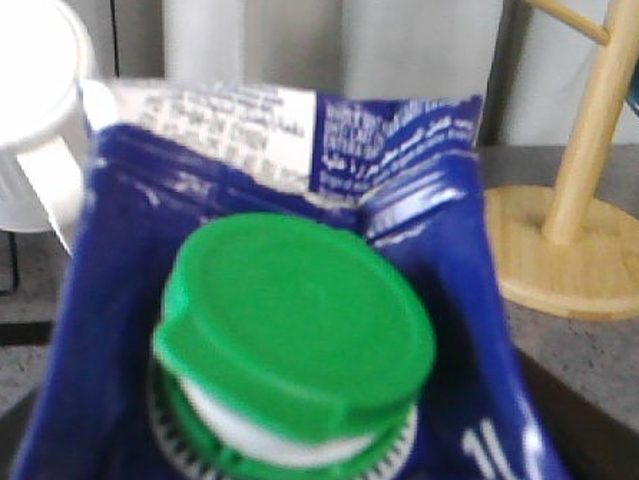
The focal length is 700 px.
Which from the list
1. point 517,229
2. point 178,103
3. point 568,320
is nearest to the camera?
point 178,103

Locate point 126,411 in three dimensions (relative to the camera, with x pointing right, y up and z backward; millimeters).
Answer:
(-21, -19, -80)

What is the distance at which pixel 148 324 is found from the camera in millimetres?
84

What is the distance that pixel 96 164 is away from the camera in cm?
9.0

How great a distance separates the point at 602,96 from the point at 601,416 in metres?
0.328

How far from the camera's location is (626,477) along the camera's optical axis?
0.074 meters

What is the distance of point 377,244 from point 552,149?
0.516m

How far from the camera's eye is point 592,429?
8.5cm

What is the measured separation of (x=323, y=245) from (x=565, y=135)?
1.759 ft

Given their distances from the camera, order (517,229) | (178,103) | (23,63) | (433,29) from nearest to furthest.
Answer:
(178,103) < (23,63) < (517,229) < (433,29)

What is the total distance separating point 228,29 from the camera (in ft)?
1.561

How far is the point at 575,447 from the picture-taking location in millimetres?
81

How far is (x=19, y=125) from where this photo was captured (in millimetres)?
255

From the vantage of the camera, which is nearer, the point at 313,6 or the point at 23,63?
the point at 23,63

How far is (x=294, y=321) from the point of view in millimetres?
79

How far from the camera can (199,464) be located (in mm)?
78

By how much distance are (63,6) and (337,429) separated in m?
0.251

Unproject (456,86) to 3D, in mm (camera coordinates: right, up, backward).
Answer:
(103, 116, -530)

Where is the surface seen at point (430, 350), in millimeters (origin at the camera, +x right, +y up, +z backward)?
(13, -13, -84)

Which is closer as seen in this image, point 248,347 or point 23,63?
point 248,347

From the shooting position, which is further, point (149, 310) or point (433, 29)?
point (433, 29)

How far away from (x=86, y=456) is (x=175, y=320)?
1.7 centimetres

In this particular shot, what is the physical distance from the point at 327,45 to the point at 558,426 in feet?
1.603
